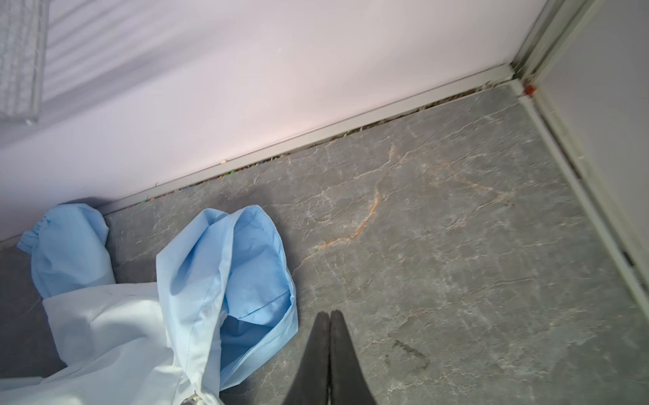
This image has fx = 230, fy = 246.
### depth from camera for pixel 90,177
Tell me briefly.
The distance from the camera to pixel 90,177 is 15.7 inches.

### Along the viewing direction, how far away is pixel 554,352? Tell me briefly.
The depth of pixel 554,352 is 9.1 inches.

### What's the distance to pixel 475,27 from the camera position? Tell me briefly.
Pixel 475,27 appears at a camera distance of 10.3 inches.

